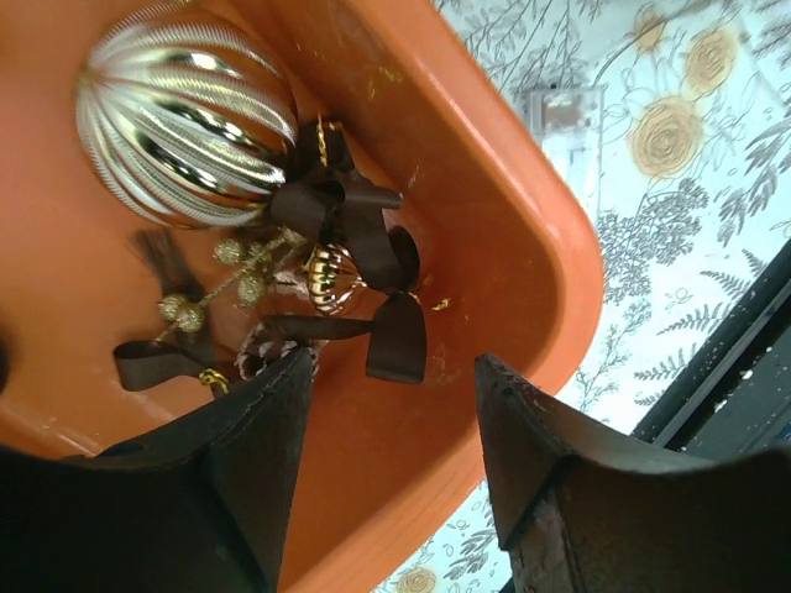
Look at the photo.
<question>Which side, left or right, should the arm veer to deliberately nudge the glittery gold ball seen at 171,303?
[A] right [B] left</question>
<answer>[B] left</answer>
<question>Should a gripper that must stay clear of the glittery gold ball seen at 171,303 avoid moving left from the small gold ornament seen at 336,284, as seen by the camera?
[A] no [B] yes</question>
<answer>[B] yes</answer>
